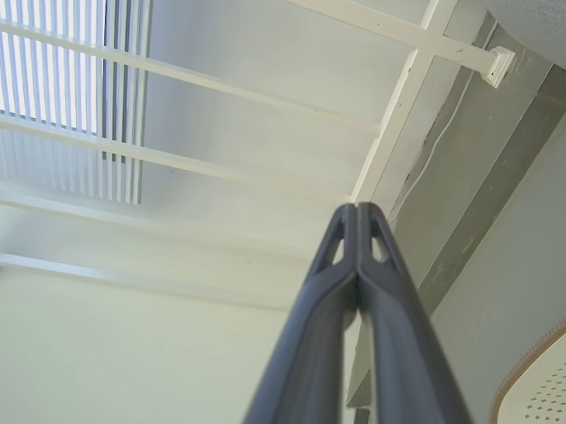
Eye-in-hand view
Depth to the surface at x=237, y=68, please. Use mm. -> 954
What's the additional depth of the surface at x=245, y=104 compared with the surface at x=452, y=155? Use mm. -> 253
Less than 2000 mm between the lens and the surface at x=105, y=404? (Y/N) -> Y.
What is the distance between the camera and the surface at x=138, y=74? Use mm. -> 886
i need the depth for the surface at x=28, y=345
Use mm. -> 1003
